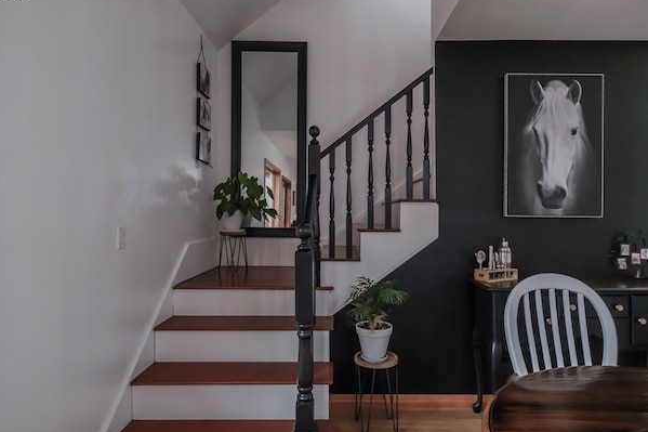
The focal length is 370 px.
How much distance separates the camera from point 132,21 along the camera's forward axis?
2023 millimetres

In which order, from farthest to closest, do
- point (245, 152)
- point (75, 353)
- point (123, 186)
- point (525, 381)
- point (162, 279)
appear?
point (245, 152) > point (162, 279) > point (123, 186) > point (75, 353) > point (525, 381)

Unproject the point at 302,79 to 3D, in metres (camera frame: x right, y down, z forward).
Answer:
(-0.21, -1.31, 3.59)

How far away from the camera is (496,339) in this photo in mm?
2383

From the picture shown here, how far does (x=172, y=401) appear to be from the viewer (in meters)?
2.00

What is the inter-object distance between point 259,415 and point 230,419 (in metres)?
0.15

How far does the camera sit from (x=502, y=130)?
291cm

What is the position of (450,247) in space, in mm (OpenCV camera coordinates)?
(969, 240, 2853)

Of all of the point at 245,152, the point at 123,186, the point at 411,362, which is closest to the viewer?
the point at 123,186

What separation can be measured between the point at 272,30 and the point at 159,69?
5.29ft

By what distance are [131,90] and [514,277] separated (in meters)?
2.73

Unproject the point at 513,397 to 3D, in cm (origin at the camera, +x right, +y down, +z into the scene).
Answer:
(56, 54, 111)

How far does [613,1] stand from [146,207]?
122 inches

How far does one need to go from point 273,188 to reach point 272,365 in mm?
1800

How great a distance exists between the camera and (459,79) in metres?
2.93

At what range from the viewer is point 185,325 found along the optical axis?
2288 millimetres

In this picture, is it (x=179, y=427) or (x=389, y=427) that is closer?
(x=179, y=427)

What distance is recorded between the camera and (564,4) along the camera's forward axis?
7.64 ft

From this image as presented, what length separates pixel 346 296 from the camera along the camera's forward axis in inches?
105

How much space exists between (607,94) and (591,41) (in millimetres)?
432

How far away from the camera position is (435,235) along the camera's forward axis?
2.78 metres

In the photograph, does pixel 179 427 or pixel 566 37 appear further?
pixel 566 37
